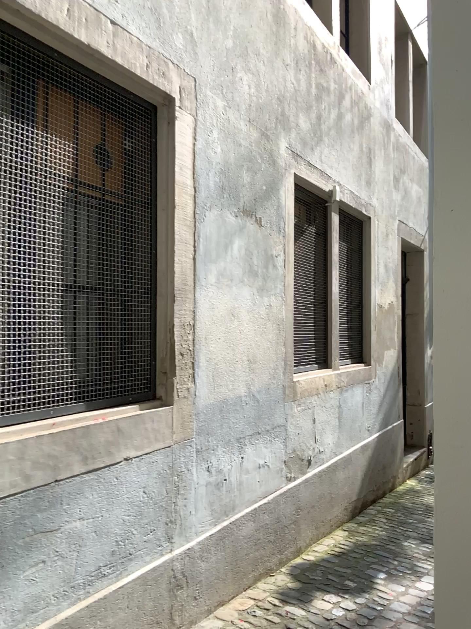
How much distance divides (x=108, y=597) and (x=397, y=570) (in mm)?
1859

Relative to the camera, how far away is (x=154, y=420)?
2.08m

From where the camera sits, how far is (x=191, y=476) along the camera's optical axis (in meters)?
2.29

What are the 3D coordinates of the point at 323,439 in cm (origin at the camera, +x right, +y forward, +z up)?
(61, 364, -88)

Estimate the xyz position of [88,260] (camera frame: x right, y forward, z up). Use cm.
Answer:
(-54, 191, 19)

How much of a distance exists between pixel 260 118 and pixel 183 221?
983mm

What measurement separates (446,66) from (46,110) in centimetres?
136

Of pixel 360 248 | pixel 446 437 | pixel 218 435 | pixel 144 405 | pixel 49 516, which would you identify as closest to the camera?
pixel 446 437

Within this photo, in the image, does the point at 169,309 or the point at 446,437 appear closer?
the point at 446,437

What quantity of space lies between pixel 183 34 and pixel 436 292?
171 centimetres

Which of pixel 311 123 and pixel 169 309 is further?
pixel 311 123

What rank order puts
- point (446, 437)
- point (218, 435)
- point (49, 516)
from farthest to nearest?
point (218, 435)
point (49, 516)
point (446, 437)

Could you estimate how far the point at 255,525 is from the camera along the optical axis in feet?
9.00

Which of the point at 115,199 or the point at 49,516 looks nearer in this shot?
the point at 49,516

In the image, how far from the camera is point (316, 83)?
360 cm

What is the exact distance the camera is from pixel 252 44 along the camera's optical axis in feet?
9.22

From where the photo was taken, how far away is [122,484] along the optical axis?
6.29 ft

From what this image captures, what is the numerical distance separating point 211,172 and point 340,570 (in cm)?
228

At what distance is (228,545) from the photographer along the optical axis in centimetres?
250

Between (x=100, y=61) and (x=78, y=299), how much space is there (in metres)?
0.85

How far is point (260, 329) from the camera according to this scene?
2857 mm

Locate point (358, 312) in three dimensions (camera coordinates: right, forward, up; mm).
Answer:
(1055, 4543, 5)

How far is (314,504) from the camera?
11.2 ft
